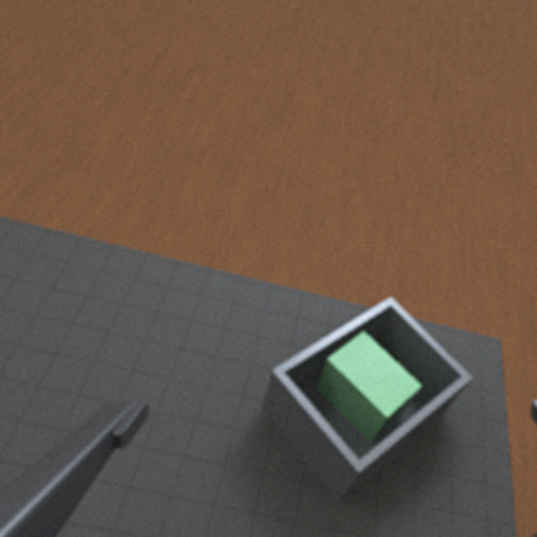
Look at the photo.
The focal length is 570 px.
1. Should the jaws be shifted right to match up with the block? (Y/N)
Y
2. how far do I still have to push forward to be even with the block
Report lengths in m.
Looks like 0.305 m.
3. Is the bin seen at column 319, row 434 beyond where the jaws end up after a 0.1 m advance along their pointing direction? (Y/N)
Y
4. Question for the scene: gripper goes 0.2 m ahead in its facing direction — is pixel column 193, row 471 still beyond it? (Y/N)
Y
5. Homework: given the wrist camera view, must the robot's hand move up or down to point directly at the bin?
Looks like down.
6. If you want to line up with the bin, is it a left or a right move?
Left, judging by the image.
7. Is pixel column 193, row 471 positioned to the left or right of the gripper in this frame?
Going by the photo, left.
